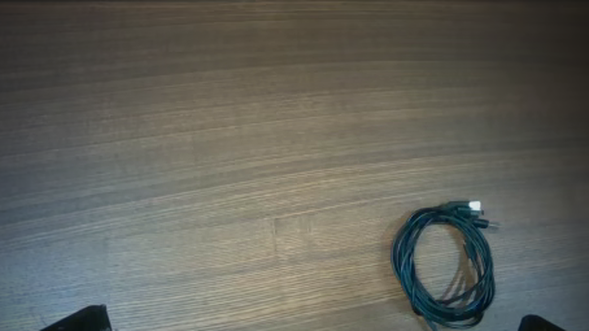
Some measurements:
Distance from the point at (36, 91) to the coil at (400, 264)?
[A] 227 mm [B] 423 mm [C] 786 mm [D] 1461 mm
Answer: [B]
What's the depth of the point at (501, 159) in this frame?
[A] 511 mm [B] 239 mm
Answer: [A]
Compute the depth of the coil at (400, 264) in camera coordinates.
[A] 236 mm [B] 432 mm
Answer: [B]
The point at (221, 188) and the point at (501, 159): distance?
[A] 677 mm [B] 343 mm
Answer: [B]
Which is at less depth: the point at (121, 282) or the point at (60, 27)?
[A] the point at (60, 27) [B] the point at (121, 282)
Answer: [B]
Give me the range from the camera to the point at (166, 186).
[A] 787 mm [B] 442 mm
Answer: [B]
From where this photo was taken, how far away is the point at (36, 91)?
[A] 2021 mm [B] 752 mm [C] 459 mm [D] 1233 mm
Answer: [C]
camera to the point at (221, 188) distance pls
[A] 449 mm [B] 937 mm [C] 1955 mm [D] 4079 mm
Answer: [A]
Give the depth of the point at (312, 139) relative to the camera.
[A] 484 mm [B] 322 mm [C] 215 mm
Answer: [A]
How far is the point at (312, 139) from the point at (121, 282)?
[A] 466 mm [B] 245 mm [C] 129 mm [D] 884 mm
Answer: [B]
